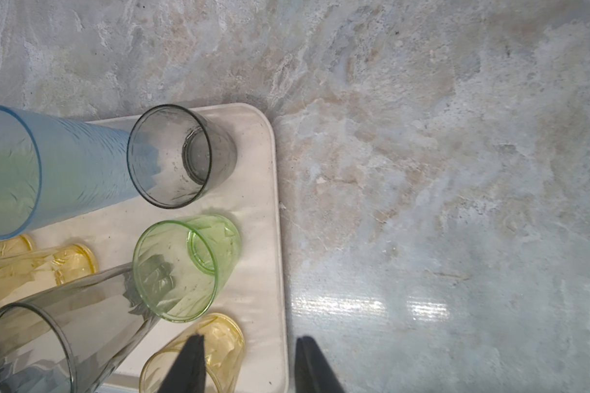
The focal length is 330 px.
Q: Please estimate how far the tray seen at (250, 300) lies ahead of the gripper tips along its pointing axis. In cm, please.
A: Roughly 16.7 cm.
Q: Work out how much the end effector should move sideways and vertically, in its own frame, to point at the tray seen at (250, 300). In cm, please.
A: Move the gripper 0.6 cm to the left and 16.0 cm down.
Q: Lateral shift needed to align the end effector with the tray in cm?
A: That's 0.6 cm to the left.
